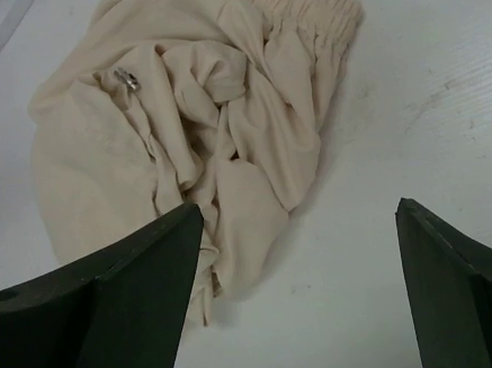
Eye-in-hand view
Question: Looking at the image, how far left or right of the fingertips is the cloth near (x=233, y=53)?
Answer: left 5.7 cm

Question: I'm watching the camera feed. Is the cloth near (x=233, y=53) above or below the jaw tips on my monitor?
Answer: above

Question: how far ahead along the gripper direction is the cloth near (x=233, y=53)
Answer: around 20.4 cm

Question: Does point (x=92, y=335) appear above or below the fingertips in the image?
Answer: below

